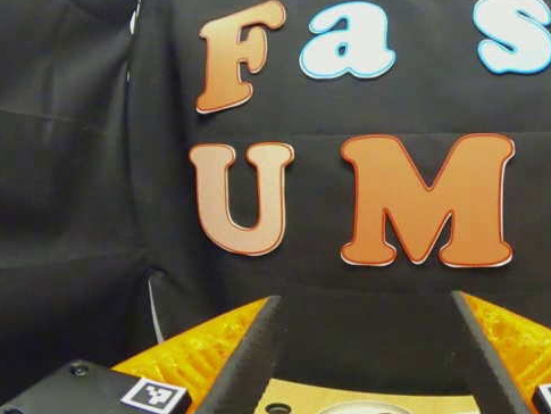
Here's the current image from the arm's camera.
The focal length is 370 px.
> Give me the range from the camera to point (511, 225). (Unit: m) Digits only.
0.613
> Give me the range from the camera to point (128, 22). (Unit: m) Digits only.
1.076
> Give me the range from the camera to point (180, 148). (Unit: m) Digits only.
1.092
